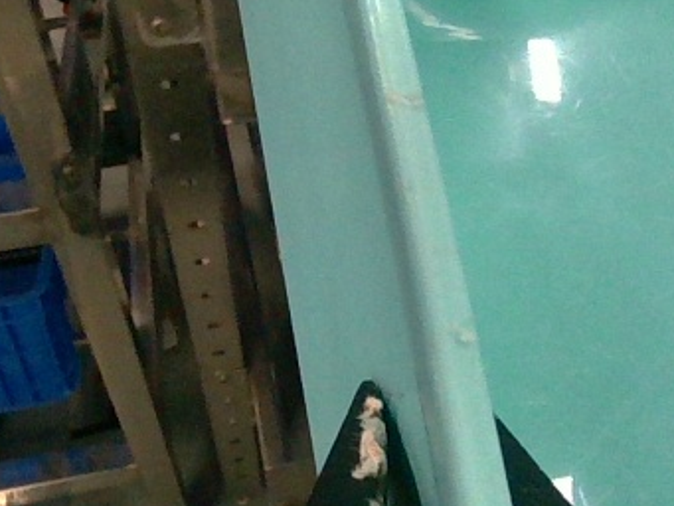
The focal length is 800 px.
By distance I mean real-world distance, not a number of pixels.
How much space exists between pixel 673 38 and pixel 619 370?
8.3cm

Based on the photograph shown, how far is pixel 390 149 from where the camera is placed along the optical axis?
0.066 meters

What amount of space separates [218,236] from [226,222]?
0.041 feet

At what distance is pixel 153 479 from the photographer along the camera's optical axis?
38.31 inches

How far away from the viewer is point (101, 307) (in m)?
0.746

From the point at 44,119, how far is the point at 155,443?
1.617 feet

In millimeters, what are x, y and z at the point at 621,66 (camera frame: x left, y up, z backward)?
(-66, 44, -187)

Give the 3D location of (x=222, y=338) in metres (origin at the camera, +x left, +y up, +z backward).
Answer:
(0.121, -0.089, -0.842)

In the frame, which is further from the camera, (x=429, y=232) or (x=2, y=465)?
(x=2, y=465)

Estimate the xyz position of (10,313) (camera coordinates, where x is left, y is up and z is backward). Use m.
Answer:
(0.331, -0.061, -0.814)

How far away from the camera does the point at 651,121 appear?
186 millimetres

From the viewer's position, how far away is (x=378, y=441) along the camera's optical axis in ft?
0.256

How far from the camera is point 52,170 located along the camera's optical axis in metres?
0.586

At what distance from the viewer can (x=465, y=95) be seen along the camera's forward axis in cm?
17.8

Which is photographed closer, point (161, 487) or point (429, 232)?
point (429, 232)

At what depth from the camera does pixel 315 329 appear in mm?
137

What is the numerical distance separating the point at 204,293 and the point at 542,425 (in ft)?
1.843

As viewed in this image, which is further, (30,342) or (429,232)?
(30,342)

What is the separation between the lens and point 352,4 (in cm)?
6.6

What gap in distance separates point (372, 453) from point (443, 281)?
19 mm

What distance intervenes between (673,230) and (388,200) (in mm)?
131
